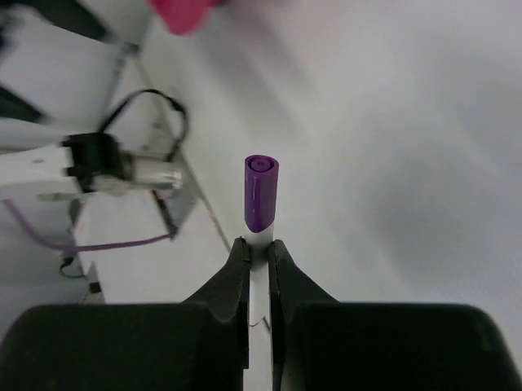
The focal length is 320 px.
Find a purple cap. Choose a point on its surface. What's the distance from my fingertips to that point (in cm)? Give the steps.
Where the fingertips would meet: pixel (260, 246), depth ≈ 14.9 cm
Purple cap: pixel (262, 169), depth ≈ 11.2 cm
Ahead = object depth - fingertip depth = 11.2 - 14.9 = -3.7 cm
Right of the fingertips ≈ 0.1 cm
Down from the fingertips ≈ -3.2 cm
Total distance = sqrt(ahead^2 + right^2 + down^2) = sqrt((-3.7)^2 + 0.1^2 + (-3.2)^2) = 4.9 cm
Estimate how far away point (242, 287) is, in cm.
9.4
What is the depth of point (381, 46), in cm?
30.8
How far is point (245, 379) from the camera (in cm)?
44.9
